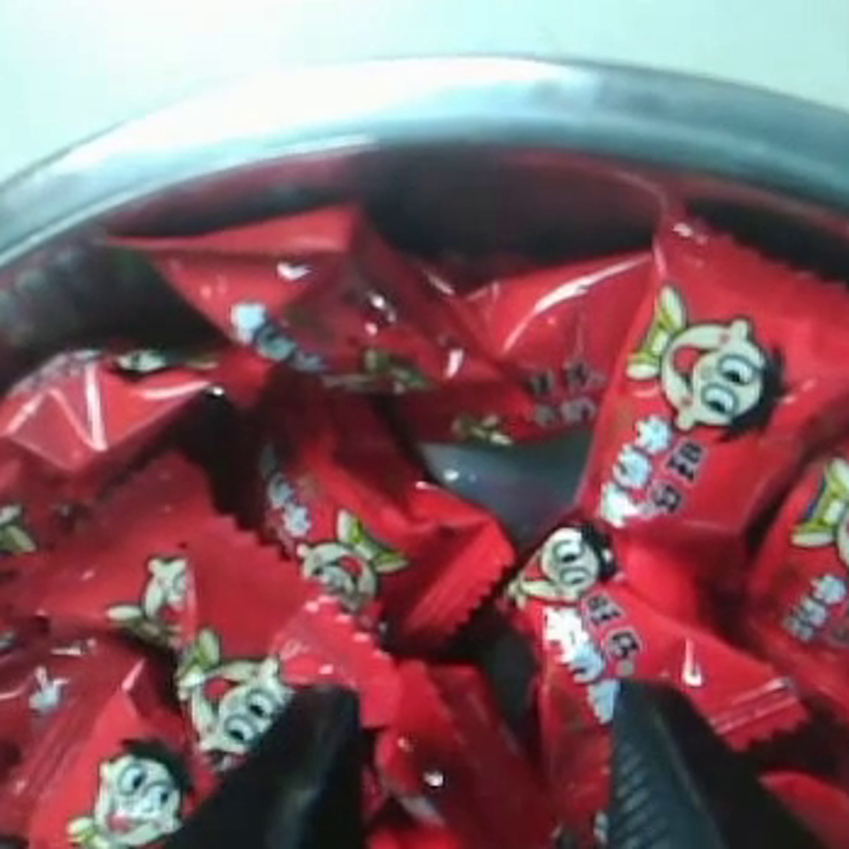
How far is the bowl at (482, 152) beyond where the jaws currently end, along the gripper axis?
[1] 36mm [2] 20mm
[2] 20mm

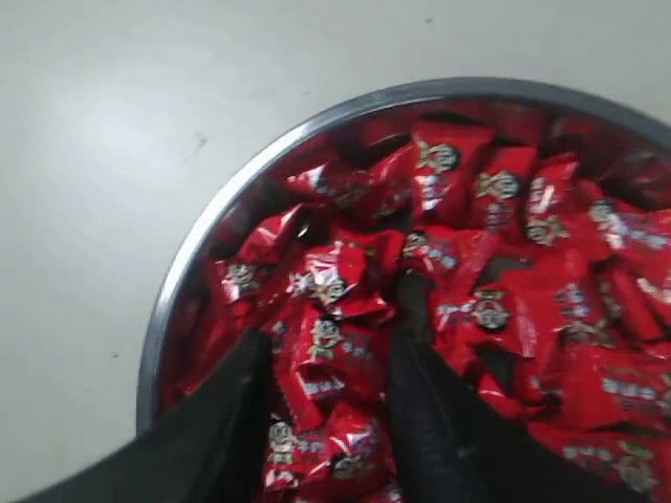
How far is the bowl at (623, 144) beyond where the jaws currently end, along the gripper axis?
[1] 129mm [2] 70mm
[2] 70mm

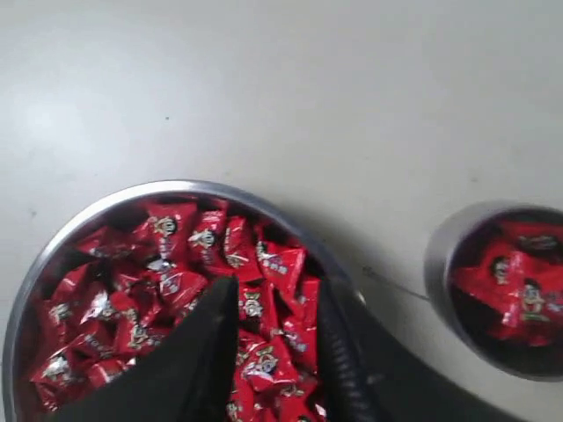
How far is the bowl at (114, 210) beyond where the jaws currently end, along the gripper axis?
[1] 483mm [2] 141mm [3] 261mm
[2] 141mm

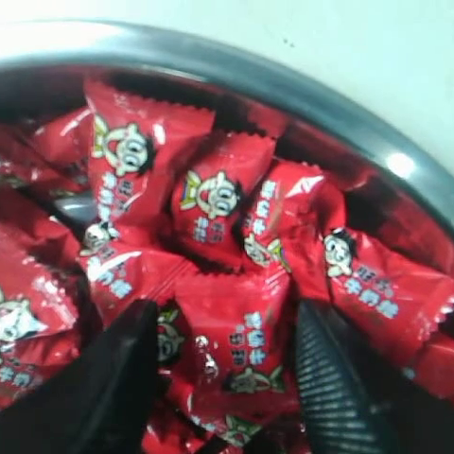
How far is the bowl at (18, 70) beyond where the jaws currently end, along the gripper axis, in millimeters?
6mm

